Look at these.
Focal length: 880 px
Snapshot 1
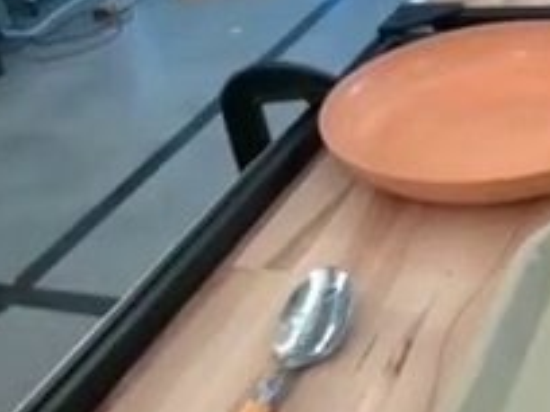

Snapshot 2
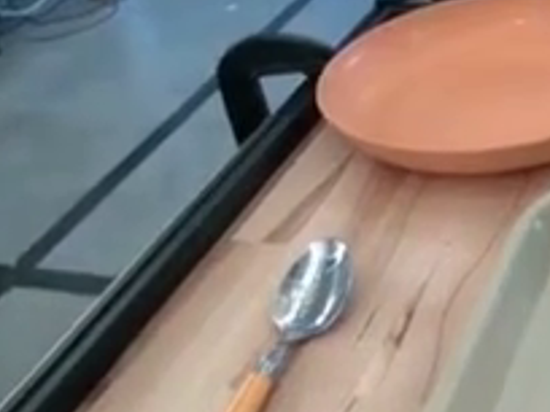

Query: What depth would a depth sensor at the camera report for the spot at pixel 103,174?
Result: About 2.68 meters.
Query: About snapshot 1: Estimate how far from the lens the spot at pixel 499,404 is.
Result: About 0.39 meters.
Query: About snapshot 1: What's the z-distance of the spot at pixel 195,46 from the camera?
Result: About 3.57 meters.
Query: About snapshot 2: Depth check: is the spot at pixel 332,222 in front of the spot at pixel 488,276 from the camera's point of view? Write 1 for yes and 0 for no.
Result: 0
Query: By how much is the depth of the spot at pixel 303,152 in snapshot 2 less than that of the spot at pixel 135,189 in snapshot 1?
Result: 2.03 meters.
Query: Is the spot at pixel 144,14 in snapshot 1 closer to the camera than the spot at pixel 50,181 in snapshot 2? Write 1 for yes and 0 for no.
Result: 0
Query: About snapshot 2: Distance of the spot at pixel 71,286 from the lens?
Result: About 2.21 meters.
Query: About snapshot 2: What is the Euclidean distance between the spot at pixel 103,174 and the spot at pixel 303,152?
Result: About 2.11 meters.
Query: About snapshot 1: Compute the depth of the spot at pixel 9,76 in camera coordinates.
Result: About 3.77 meters.
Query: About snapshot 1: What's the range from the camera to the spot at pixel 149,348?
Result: About 0.51 meters.
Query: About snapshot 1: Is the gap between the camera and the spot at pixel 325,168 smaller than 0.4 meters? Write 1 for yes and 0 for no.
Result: 0
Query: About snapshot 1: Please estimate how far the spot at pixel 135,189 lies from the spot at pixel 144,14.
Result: About 1.58 meters.
